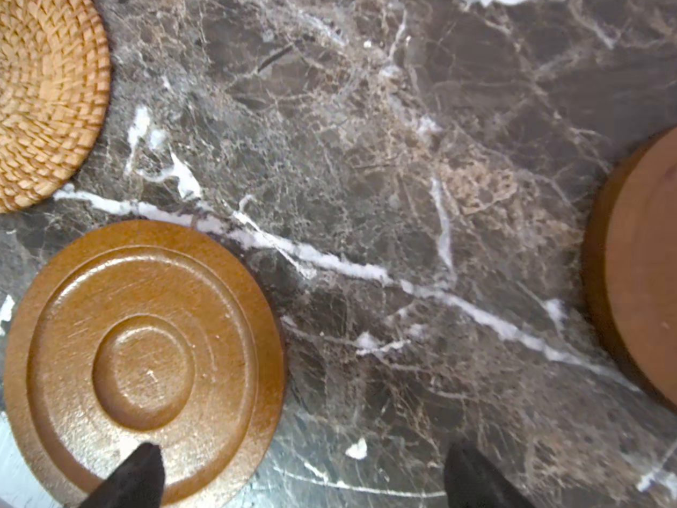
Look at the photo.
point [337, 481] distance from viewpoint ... 141 mm
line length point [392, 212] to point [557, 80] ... 80 mm
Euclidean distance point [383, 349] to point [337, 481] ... 51 mm
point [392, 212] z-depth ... 145 mm
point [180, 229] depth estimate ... 131 mm
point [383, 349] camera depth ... 142 mm
